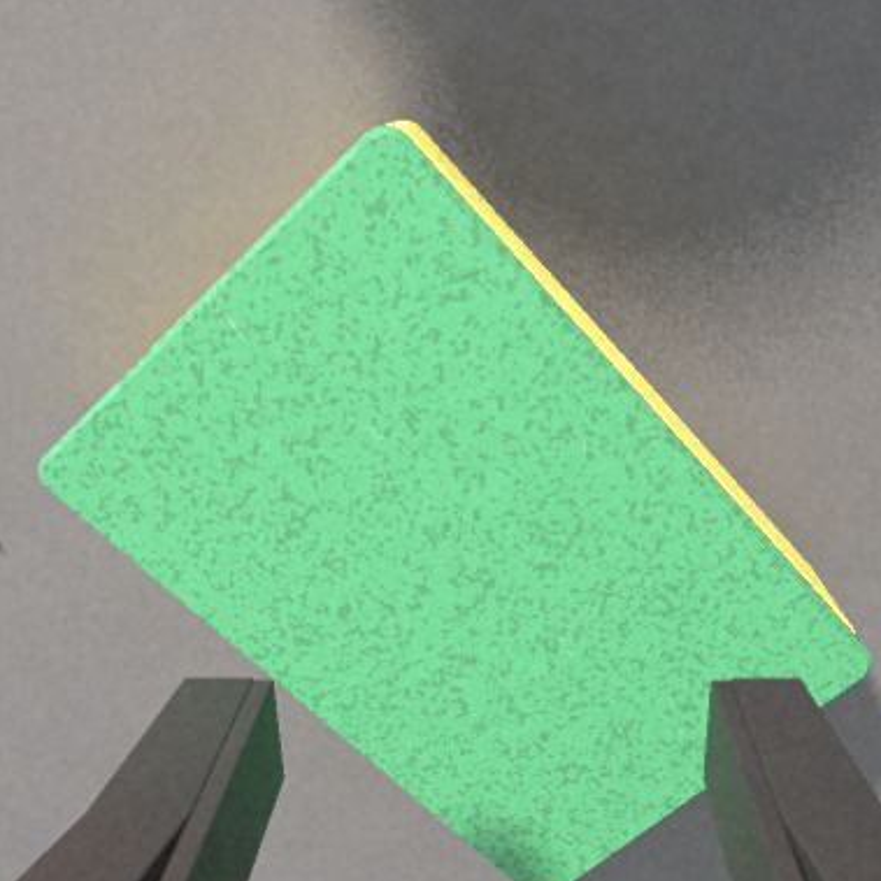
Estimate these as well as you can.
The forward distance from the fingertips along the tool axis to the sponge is 37 millimetres.
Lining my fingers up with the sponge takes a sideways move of 7 millimetres left.
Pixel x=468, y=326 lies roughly 55 millimetres from the fingertips.
